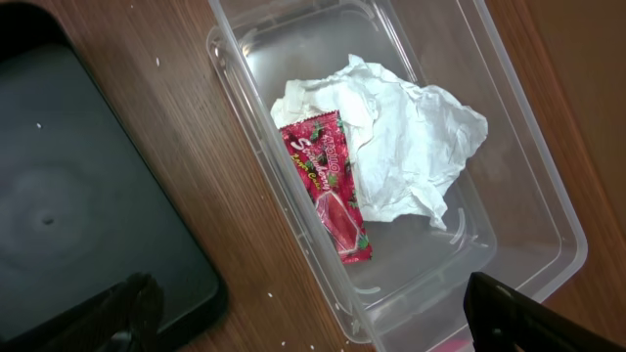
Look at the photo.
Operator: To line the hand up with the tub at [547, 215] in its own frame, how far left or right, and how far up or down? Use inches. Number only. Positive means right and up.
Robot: [7.5, -2.7]
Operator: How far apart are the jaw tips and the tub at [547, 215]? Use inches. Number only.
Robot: 9.9
